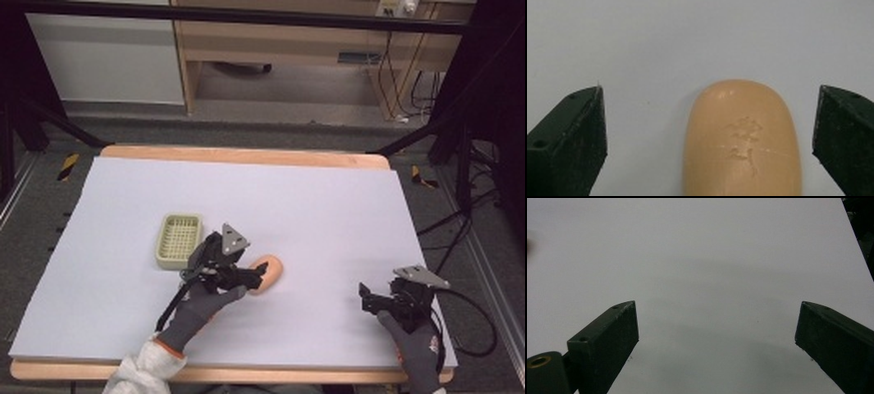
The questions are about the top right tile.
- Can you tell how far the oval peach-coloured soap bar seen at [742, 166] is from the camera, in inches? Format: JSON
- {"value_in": 5.8}
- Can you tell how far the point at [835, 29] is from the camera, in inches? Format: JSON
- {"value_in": 9.1}
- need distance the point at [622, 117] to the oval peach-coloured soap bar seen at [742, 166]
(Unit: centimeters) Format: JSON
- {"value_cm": 7.8}
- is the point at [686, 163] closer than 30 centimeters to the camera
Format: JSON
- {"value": true}
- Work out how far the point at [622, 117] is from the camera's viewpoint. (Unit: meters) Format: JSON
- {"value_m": 0.184}
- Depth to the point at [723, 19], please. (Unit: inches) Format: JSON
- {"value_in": 9.2}
